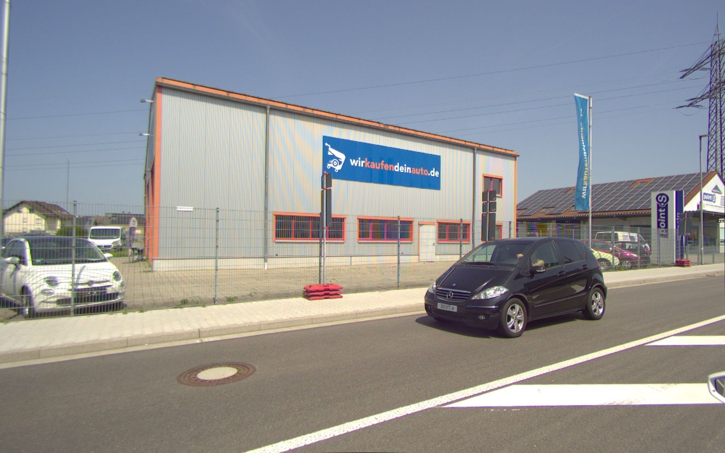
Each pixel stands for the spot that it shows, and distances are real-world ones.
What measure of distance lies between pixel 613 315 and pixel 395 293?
4.60m

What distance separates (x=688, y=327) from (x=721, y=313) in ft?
6.77

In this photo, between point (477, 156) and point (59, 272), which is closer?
point (59, 272)

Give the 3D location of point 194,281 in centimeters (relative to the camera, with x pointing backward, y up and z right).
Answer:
(-1166, -156, -537)

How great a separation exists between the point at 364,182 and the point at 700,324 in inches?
606

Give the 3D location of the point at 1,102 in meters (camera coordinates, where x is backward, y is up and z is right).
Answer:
(-6.74, 2.21, -6.60)

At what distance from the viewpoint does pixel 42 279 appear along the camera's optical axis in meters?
6.68

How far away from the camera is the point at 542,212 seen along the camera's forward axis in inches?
1852

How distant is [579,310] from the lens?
26.2 feet

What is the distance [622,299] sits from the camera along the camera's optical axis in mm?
9133

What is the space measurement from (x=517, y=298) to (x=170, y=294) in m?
8.01

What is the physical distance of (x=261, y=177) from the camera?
56.3 ft

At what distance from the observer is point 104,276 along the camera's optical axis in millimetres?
7578

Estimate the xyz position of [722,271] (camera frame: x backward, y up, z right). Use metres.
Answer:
(-17.29, -1.87, 16.64)

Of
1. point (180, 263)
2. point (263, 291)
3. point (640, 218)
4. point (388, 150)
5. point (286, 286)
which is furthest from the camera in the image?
point (640, 218)

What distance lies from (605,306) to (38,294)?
11.0 meters

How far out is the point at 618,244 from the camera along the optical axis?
18032 mm

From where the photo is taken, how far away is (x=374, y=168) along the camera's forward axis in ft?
67.2

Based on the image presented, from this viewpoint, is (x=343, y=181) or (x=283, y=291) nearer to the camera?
(x=283, y=291)

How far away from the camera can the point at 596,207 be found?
42.2m

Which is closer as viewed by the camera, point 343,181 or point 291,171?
point 291,171

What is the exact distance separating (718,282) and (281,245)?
16900 mm

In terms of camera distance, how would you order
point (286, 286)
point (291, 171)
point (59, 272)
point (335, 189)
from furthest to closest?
point (335, 189), point (291, 171), point (286, 286), point (59, 272)
